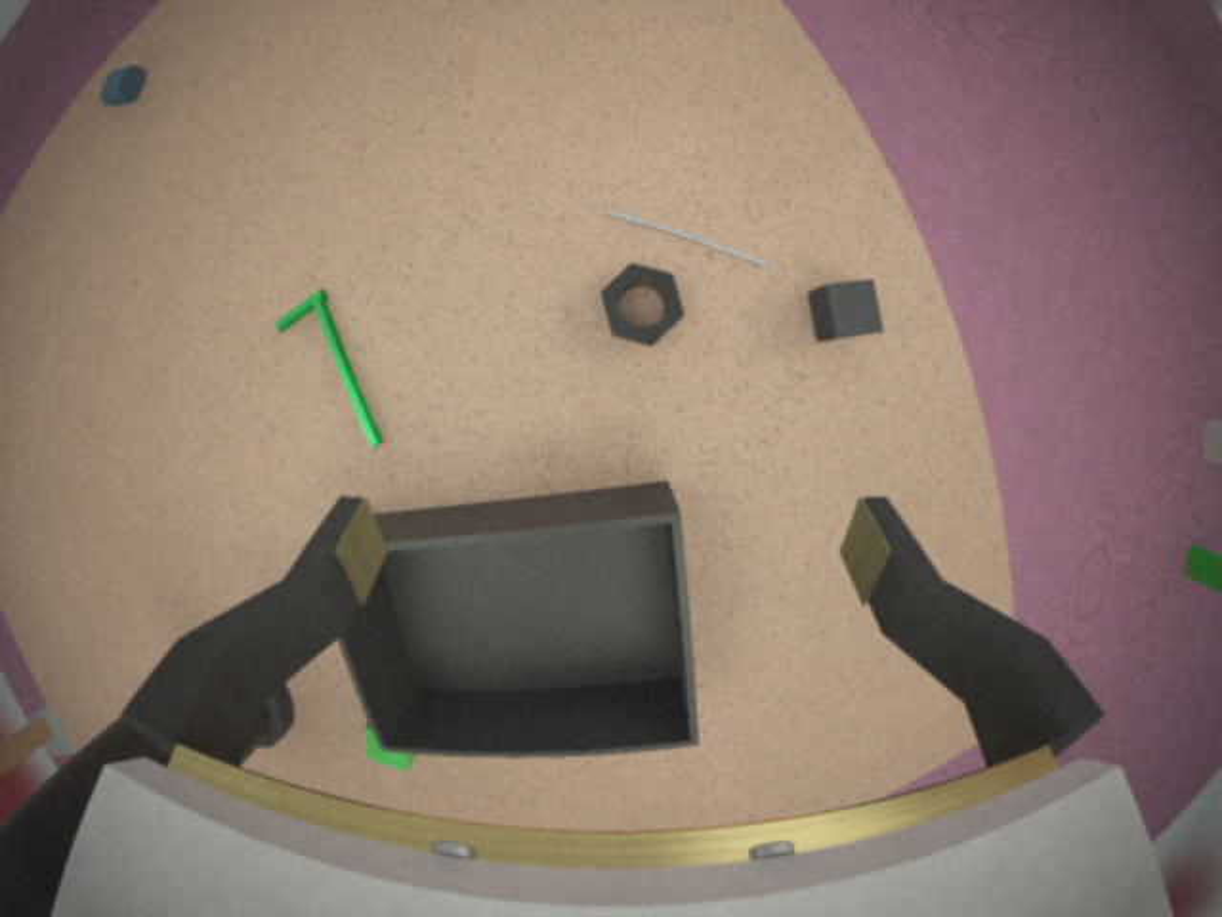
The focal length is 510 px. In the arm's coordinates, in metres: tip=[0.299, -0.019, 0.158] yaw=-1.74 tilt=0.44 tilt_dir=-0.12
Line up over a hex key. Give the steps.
Hex key: pixel (338, 358)
Going straight down, the gripper lands at: (620, 447)
Gap right in the image ≈ -0.140 m
Gap up in the image ≈ 0.046 m
Image right, in the arm's axes = (cos(yaw), sin(yaw)) = (cos(-1.74), sin(-1.74)) = (-0.168, -0.986)
Image up, in the arm's axes = (-sin(yaw), cos(yaw)) = (0.986, -0.168)
Move = gap right × image right + gap up × image up = -0.140 × (-0.168, -0.986) + 0.046 × (0.986, -0.168) = (0.069, 0.130) m
Target = tip + move = (0.299, -0.019) + (0.069, 0.130) = (0.368, 0.111) m
Distance to move = √(0.069² + 0.130²) = 0.147 m
Already lined up (within 0.02 m)? 0.147 ≥ 0.02, so no
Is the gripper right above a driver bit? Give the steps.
Driver bit: pixel (686, 237)
Going straight down, the gripper lands at: (620, 447)
Gap right in the image ≈ 0.030 m
Gap up in the image ≈ 0.096 m
Image right, in the arm's axes = (cos(yaw), sin(yaw)) = (cos(-1.74), sin(-1.74)) = (-0.168, -0.986)
Image up, in the arm's axes = (-sin(yaw), cos(yaw)) = (0.986, -0.168)
Move = gap right × image right + gap up × image up = 0.030 × (-0.168, -0.986) + 0.096 × (0.986, -0.168) = (0.090, -0.046) m
Target = tip + move = (0.299, -0.019) + (0.090, -0.046) = (0.389, -0.065) m
Distance to move = √(0.090² + (-0.046)²) = 0.101 m
Lined up (within 0.02 m)? 0.101 ≥ 0.02, so no
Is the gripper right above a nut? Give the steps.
Nut: pixel (642, 281)
Going straight down, the gripper lands at: (620, 447)
Gap right in the image ≈ 0.010 m
Gap up in the image ≈ 0.074 m
Image right, in the arm's axes = (cos(yaw), sin(yaw)) = (cos(-1.74), sin(-1.74)) = (-0.168, -0.986)
Image up, in the arm's axes = (-sin(yaw), cos(yaw)) = (0.986, -0.168)
Move = gap right × image right + gap up × image up = 0.010 × (-0.168, -0.986) + 0.074 × (0.986, -0.168) = (0.071, -0.022) m
Target = tip + move = (0.299, -0.019) + (0.071, -0.022) = (0.370, -0.041) m
Distance to move = √(0.071² + (-0.022)²) = 0.074 m
Lined up (within 0.02 m)? 0.074 ≥ 0.02, so no
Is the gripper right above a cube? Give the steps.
Cube: pixel (844, 310)
Going straight down, the gripper lands at: (620, 447)
Gap right in the image ≈ 0.098 m
Gap up in the image ≈ 0.063 m
Image right, in the arm's axes = (cos(yaw), sin(yaw)) = (cos(-1.74), sin(-1.74)) = (-0.168, -0.986)
Image up, in the arm's axes = (-sin(yaw), cos(yaw)) = (0.986, -0.168)
Move = gap right × image right + gap up × image up = 0.098 × (-0.168, -0.986) + 0.063 × (0.986, -0.168) = (0.046, -0.107) m
Target = tip + move = (0.299, -0.019) + (0.046, -0.107) = (0.345, -0.126) m
Distance to move = √(0.046² + (-0.107)²) = 0.116 m
Lined up (within 0.02 m)? 0.116 ≥ 0.02, so no
